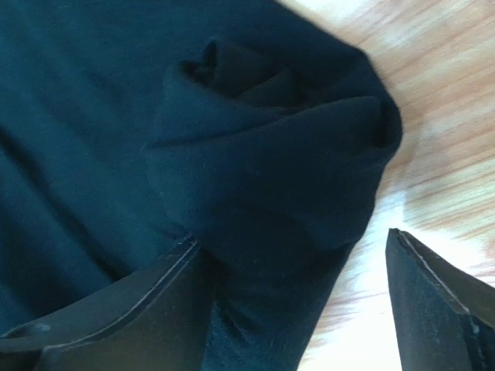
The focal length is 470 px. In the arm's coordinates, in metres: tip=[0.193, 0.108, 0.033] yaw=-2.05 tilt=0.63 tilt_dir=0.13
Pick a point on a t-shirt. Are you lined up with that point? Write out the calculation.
T-shirt: at (269, 157)
Going straight down, the gripper lands at: (300, 242)
Gap right in the image ≈ -0.002 m
Gap up in the image ≈ 0.033 m
Image right, in the arm's axes = (cos(yaw), sin(yaw)) = (cos(-2.05), sin(-2.05)) = (-0.461, -0.887)
Image up, in the arm's axes = (-sin(yaw), cos(yaw)) = (0.887, -0.461)
Move = gap right × image right + gap up × image up = -0.002 × (-0.461, -0.887) + 0.033 × (0.887, -0.461) = (0.030, -0.013) m
New position = tip + move = (0.193, 0.108) + (0.030, -0.013) = (0.223, 0.095) m
Length of the move = √(0.030² + (-0.013)²) = 0.033 m
Lined up (within 0.02 m)? 0.033 ≥ 0.02, so no
